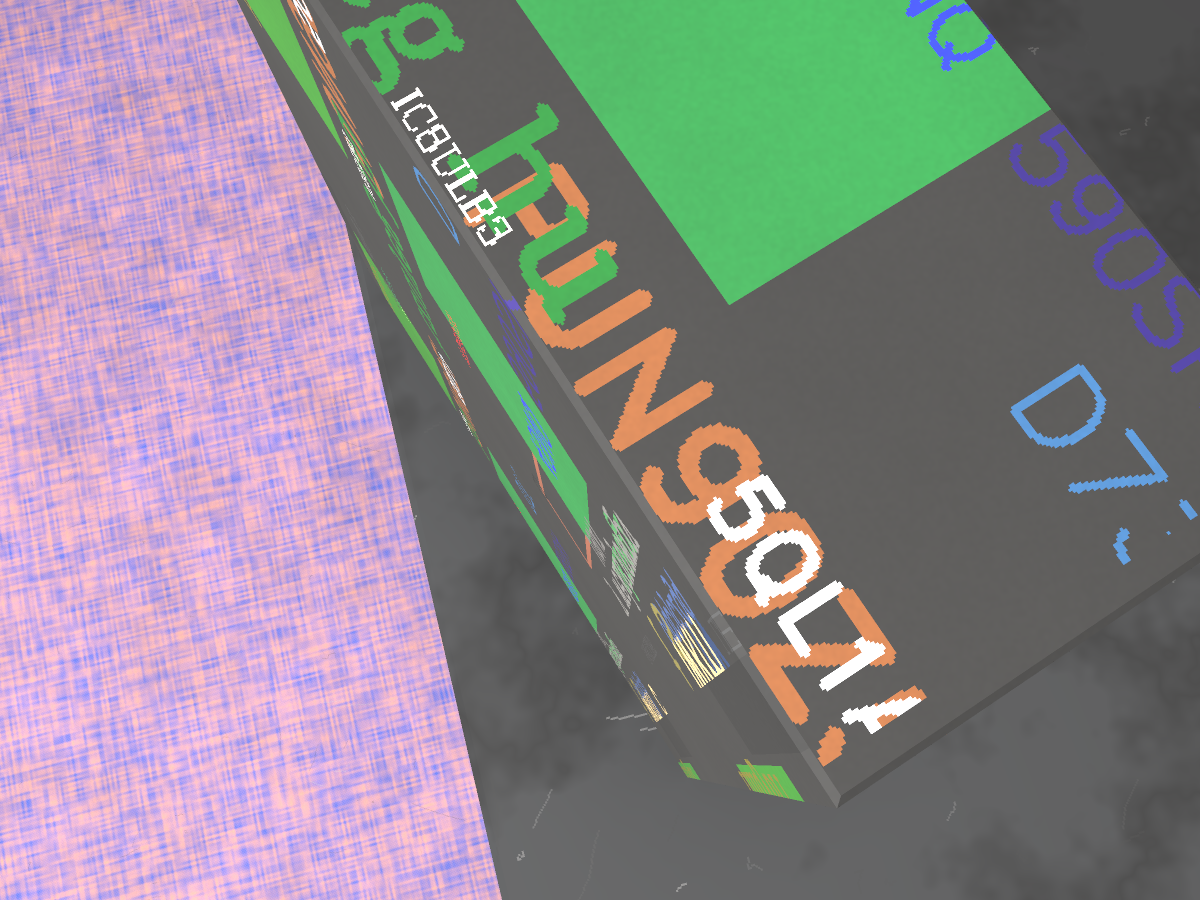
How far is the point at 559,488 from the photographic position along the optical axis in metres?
0.183

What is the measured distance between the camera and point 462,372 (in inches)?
9.13

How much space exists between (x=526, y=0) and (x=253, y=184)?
95.7 centimetres

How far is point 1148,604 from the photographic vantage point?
12.77 inches

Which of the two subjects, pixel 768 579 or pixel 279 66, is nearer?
pixel 768 579

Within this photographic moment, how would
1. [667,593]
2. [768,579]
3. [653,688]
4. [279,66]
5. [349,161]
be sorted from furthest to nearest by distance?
[653,688] > [279,66] > [349,161] > [667,593] > [768,579]

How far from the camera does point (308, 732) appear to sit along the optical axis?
924 millimetres

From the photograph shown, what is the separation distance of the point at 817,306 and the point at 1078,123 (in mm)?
275

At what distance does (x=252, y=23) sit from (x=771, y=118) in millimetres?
129

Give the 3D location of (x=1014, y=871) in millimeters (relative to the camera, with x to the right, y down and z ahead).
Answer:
(102, 103, 309)

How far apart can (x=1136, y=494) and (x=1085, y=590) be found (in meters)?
0.010

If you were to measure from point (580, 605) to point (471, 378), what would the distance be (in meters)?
0.113

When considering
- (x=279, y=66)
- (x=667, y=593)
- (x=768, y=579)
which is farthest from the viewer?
(x=279, y=66)

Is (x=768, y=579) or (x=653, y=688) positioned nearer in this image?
(x=768, y=579)

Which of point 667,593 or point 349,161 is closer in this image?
point 667,593

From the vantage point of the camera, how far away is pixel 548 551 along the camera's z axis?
1.024ft

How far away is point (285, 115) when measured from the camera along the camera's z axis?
3.424ft

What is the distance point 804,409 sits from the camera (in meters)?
0.118

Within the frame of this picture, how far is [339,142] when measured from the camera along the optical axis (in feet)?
0.634

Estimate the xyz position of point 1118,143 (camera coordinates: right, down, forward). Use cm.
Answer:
(14.6, -8.7, 35.5)

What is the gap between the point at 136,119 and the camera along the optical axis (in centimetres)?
104.4

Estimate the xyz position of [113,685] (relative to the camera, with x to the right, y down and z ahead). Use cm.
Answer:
(-36.0, 17.5, 93.3)

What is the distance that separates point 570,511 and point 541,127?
75 millimetres
